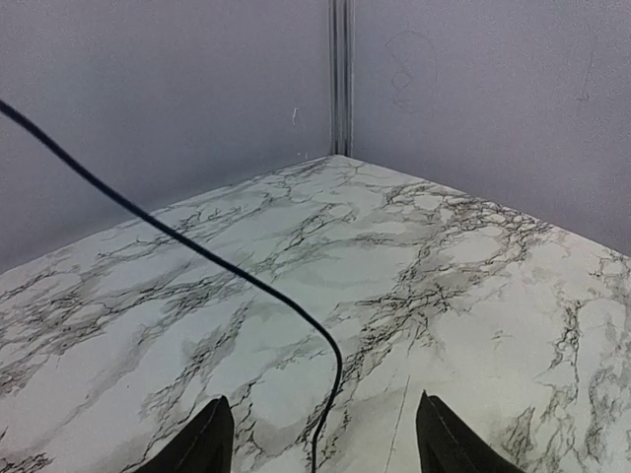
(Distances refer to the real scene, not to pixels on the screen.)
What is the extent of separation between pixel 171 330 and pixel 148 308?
0.133 ft

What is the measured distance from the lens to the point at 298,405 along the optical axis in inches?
7.26

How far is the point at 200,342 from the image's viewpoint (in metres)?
0.229

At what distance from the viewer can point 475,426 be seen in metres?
0.162

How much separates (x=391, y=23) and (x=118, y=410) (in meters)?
0.649

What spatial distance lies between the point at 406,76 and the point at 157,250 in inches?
19.01

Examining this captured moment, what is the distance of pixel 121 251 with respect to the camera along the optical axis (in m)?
0.345

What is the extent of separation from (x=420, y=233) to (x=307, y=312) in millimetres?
174

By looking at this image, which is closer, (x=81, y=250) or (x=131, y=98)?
(x=81, y=250)

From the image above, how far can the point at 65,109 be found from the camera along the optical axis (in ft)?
1.068

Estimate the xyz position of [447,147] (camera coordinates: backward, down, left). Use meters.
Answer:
(-0.518, -0.161, -0.211)

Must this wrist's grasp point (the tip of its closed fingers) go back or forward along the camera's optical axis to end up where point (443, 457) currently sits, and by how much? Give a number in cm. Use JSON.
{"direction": "back", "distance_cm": 2.3}

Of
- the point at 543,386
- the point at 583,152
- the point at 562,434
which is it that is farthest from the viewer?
the point at 583,152

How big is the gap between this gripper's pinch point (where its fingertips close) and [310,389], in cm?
10.9

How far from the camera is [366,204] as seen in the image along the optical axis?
43.0 centimetres

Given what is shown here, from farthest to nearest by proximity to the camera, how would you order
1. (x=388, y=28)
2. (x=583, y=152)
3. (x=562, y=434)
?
(x=388, y=28), (x=583, y=152), (x=562, y=434)

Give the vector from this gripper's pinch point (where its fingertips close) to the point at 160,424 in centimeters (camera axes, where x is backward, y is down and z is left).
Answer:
(-7.4, 5.8, 10.0)

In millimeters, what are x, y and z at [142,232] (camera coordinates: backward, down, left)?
(-385, -14, 229)

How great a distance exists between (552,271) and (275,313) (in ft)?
0.911

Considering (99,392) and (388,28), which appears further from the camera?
(388,28)

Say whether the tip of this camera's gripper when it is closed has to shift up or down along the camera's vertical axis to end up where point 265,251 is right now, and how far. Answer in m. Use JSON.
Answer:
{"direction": "up", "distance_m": 0.044}

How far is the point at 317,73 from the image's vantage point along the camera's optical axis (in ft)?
1.920

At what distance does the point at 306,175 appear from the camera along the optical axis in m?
0.537

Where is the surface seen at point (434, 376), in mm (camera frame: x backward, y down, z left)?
(-197, 87, -74)

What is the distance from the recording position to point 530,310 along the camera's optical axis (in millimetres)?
242

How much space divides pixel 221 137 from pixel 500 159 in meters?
0.444

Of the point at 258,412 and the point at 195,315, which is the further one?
the point at 195,315
